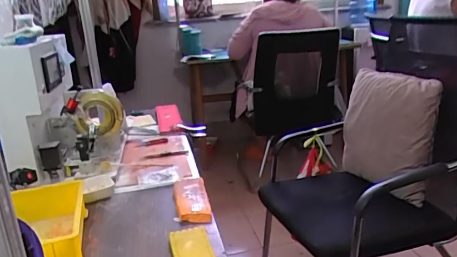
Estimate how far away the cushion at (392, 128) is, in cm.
136.0
